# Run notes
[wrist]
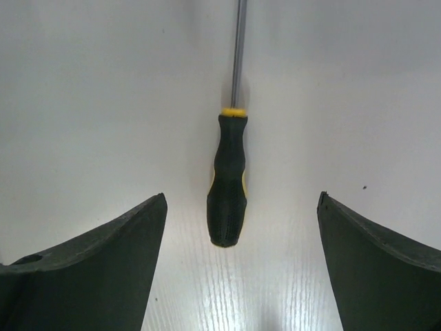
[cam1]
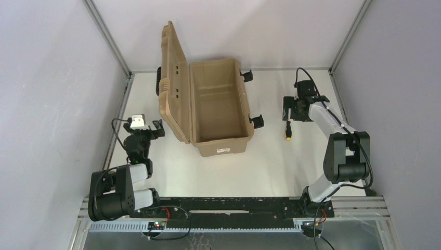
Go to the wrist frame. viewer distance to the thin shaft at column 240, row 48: 19.6 centimeters
